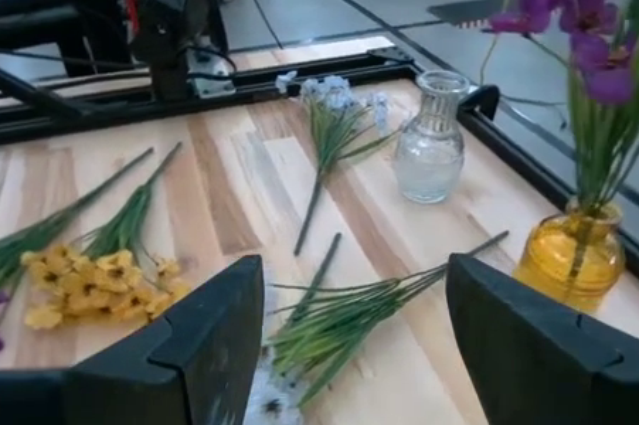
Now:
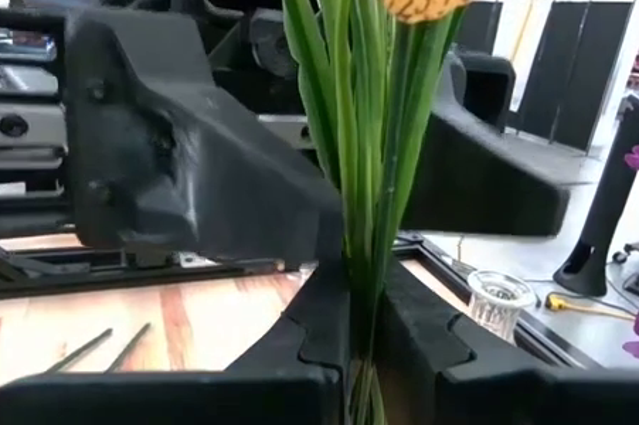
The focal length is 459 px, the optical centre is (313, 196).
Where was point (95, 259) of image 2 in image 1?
[131, 97]
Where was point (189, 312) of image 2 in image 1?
[211, 133]
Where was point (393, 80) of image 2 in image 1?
out of view
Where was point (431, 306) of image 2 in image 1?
on the gripper
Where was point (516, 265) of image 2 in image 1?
[547, 89]
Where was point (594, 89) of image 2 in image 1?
out of view
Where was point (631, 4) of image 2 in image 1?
out of view
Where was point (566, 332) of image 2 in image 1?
hidden
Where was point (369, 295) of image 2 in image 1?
moved
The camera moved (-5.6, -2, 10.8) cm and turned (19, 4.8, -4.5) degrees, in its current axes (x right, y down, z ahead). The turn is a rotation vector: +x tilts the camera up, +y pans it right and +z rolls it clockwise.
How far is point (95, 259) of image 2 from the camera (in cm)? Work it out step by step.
In image 1: (131, 97)
Lens distortion: small
Corrected for the turn = (131, 97) rotated by (-19, -4.8, 4.5) degrees = (92, 234)
Shift in y = 234 - 259 = -25 px
Pixels from centre = 234 - 196 = 38 px
Depth = (focal length × move down - pixels from centre × move ahead) / shift = (459 × (-2) - 38 × 10.8) / (-25) = (-918 - 410.4) / (-25) = -1328.4 / (-25) = 53.1 cm
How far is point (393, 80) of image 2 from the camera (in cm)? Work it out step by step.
In image 1: out of view, so can't triangulate
Estimated depth ≈ 8.7 cm
